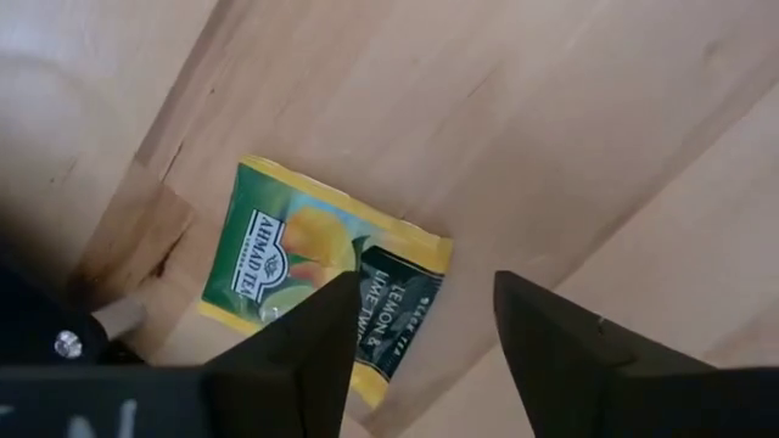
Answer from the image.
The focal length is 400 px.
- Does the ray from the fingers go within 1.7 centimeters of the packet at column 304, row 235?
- no
